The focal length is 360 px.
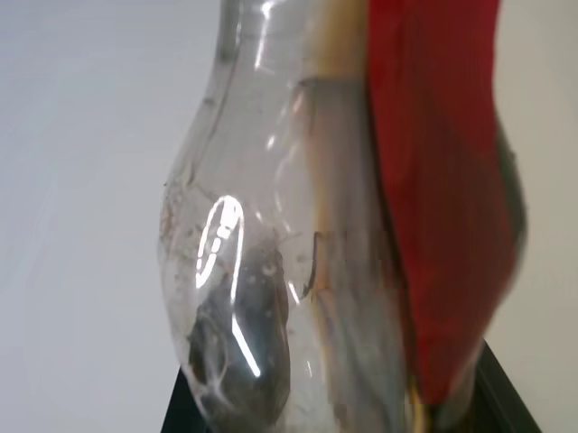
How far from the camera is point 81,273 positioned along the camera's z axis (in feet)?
0.994

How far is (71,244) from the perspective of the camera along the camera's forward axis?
30.6 centimetres

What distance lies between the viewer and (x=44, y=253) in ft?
1.010

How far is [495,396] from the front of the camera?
0.065m

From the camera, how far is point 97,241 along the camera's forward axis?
0.999 feet

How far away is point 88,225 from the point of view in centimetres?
30.6

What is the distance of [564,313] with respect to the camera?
0.281m

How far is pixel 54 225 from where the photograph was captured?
0.309 metres

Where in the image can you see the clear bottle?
[262, 235]
